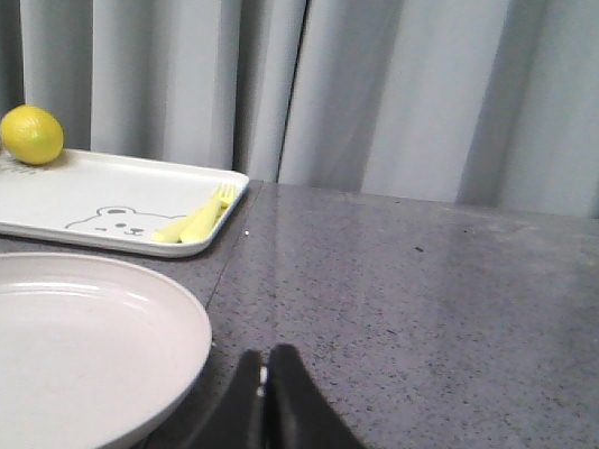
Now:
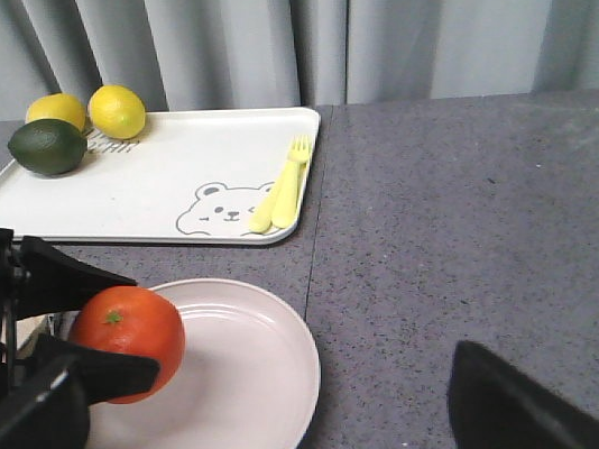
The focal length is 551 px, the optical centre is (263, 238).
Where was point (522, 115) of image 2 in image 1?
[447, 214]
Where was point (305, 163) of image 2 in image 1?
[227, 206]
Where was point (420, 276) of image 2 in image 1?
[341, 306]
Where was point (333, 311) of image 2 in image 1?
[236, 320]
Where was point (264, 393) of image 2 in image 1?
[127, 379]
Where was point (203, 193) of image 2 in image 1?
[106, 212]
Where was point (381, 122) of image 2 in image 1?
[311, 198]
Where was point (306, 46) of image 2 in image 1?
[246, 119]
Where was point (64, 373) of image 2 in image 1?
on the gripper
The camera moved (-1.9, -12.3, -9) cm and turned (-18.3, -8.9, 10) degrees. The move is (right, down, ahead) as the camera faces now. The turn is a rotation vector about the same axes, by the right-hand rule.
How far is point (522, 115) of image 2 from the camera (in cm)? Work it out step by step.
Match in image 1: (447, 214)
Lens distortion: small
Corrected for the turn = (447, 214) rotated by (18.3, 8.9, -10) degrees = (543, -26)
Shift in y = -26 − 115 = -141 px
Pixels from centre = -26 − 238 = -264 px
Depth = (focal length × move down − pixels from centre × move ahead) / shift = (551 × (-12.3) − (-264) × (-9)) / (-141) = (-6777.3 − 2376) / (-141) = -9153.3 / (-141) = 64.9 cm
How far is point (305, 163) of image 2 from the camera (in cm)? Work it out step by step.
Match in image 1: (227, 206)
Lens distortion: small
Corrected for the turn = (227, 206) rotated by (18.3, 8.9, -10) degrees = (292, 20)
Shift in y = 20 − 163 = -143 px
Pixels from centre = 20 − 238 = -218 px
Depth = (focal length × move down − pixels from centre × move ahead) / shift = (551 × (-12.3) − (-218) × (-9)) / (-143) = (-6777.3 − 1962) / (-143) = -8739.3 / (-143) = 61.1 cm
